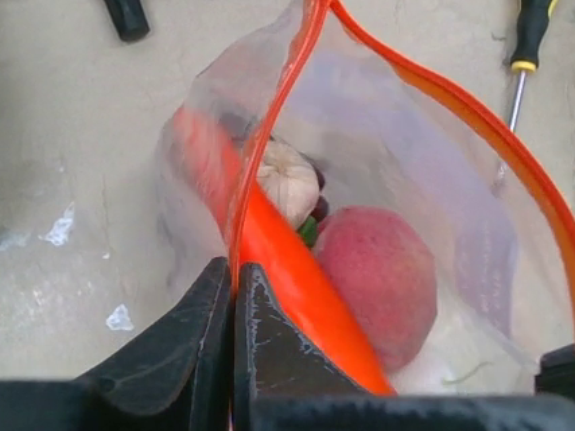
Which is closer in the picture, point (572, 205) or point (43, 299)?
point (43, 299)

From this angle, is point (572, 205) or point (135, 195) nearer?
point (135, 195)

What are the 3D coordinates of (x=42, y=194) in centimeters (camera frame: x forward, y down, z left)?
(37.5, -1.4, 16.1)

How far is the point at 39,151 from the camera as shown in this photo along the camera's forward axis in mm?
376

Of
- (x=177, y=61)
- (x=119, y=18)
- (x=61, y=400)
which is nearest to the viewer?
(x=61, y=400)

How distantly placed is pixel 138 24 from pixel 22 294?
19.0 cm

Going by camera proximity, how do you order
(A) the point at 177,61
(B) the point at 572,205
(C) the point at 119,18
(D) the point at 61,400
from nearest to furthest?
1. (D) the point at 61,400
2. (C) the point at 119,18
3. (A) the point at 177,61
4. (B) the point at 572,205

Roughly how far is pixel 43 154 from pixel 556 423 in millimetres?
389

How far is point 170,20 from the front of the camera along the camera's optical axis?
39.7 cm

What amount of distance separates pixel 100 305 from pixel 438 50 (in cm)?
30.1

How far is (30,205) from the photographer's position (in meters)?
0.373

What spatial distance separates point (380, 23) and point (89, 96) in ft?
0.708

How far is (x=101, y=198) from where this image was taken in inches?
15.01

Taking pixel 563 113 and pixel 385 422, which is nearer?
pixel 385 422

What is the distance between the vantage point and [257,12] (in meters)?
0.408

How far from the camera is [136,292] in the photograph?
382 millimetres

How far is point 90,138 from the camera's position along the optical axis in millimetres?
382

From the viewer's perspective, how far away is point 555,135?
1.453ft

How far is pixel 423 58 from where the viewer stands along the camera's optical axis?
428 mm

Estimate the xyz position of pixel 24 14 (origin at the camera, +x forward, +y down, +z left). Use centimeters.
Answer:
(38.0, -13.7, 17.9)

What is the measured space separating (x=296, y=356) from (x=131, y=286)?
0.314m

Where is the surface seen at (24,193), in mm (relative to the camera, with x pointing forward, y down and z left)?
(373, -15, 172)

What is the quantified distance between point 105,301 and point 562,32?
394 millimetres
